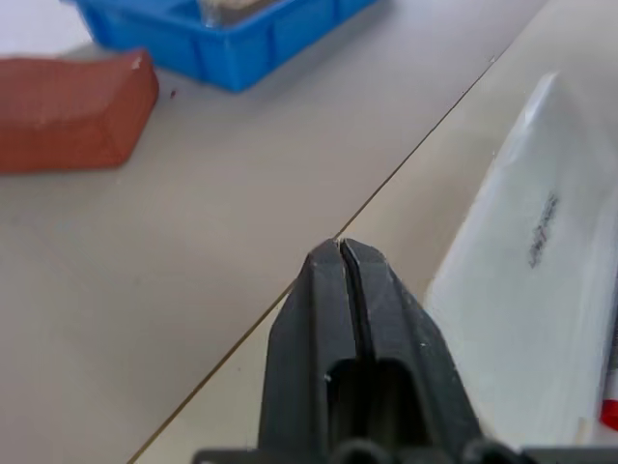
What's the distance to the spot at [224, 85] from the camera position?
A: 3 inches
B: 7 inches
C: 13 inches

C: 13 inches

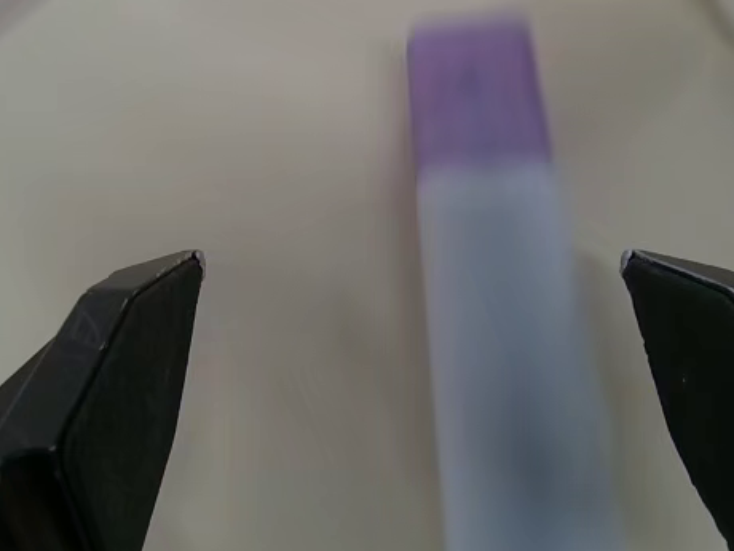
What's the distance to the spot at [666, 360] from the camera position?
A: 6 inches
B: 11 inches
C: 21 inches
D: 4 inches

D: 4 inches

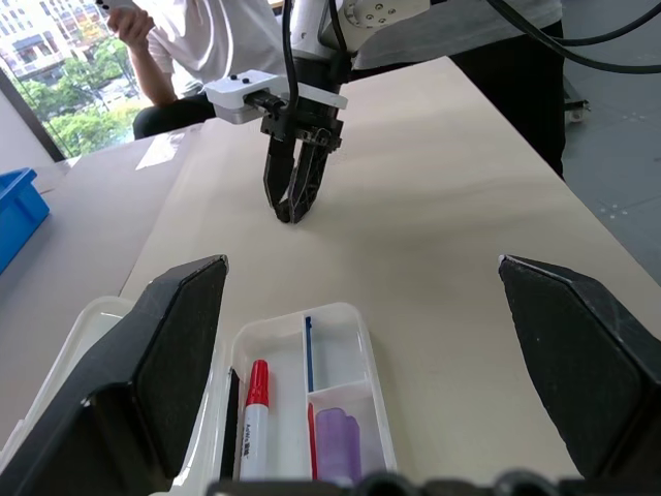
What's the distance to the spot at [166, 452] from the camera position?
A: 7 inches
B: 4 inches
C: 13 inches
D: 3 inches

D: 3 inches

